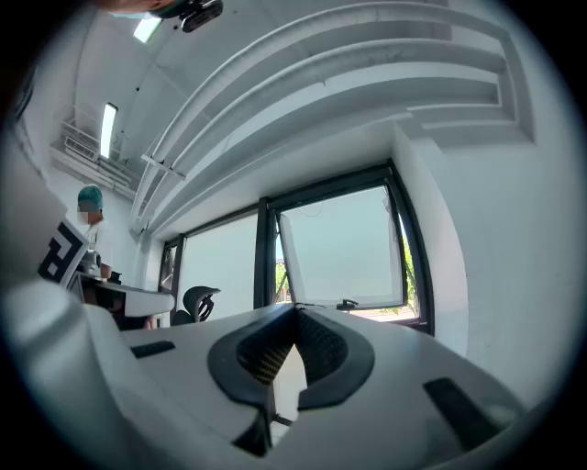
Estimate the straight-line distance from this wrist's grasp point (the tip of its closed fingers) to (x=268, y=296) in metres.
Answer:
0.808

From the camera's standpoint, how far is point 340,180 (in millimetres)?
801

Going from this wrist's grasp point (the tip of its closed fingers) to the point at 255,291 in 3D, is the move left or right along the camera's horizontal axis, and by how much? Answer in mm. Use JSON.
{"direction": "left", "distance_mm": 242}

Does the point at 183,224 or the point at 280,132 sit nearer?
the point at 280,132

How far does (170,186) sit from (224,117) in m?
1.008

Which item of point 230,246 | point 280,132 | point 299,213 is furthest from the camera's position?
point 230,246

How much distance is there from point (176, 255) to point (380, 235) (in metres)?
2.544

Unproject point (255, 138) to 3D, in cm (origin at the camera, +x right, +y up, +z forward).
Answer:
(-24.1, 58.6, 75.5)

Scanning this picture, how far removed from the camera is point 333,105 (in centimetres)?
54.8

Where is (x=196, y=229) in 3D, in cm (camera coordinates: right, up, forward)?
(-128.4, 2.4, 161.4)

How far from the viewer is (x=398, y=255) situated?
72.6 centimetres

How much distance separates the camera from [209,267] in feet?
4.615

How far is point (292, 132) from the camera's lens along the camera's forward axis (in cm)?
68.0

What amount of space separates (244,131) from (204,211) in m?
0.855

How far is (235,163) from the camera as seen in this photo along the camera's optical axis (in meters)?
0.930

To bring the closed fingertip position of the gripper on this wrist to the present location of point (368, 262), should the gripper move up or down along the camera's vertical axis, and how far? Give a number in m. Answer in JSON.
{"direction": "down", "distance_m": 0.143}

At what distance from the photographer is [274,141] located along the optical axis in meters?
0.736

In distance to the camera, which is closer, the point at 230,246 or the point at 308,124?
the point at 308,124

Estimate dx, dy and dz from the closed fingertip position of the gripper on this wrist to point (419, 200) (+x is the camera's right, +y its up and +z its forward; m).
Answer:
(0.555, 0.189, 0.368)

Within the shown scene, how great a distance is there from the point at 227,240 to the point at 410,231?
1.464 meters

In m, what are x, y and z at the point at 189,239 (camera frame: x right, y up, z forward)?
(-1.579, -0.111, 1.804)

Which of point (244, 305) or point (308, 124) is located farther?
point (244, 305)

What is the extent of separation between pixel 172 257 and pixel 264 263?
8.165ft

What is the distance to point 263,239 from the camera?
934 millimetres

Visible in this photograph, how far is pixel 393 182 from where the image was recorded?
2.163 feet

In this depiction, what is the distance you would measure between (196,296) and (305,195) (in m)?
0.815

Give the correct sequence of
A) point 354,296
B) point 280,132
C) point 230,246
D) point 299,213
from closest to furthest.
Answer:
point 280,132 → point 354,296 → point 299,213 → point 230,246
